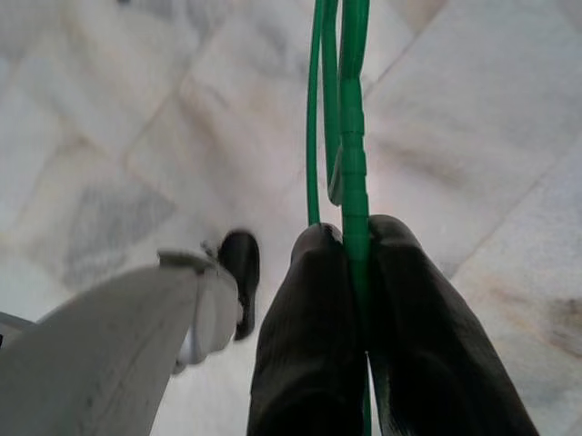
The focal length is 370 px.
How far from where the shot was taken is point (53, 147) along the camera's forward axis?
0.683 metres

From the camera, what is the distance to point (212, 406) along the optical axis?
673mm

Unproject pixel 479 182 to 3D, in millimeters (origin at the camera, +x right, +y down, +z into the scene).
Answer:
(329, -57, 648)

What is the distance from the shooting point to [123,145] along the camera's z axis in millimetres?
675

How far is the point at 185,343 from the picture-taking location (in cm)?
28.4

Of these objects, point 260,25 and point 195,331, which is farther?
point 260,25

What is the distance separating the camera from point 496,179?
25.46 inches

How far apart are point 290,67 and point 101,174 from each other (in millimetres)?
396

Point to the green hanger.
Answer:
[354, 136]

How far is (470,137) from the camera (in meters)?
0.646

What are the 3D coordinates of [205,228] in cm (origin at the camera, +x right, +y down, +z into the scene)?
(-15.8, 2.5, 67.0)

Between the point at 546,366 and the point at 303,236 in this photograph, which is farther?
the point at 546,366

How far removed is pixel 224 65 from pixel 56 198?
0.396m

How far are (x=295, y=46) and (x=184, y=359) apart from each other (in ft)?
1.810

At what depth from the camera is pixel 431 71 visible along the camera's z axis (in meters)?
0.645

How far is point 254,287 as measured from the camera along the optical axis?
63.3 centimetres

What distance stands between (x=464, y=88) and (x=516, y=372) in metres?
0.510

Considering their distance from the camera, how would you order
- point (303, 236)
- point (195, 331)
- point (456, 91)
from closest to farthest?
point (303, 236) → point (195, 331) → point (456, 91)
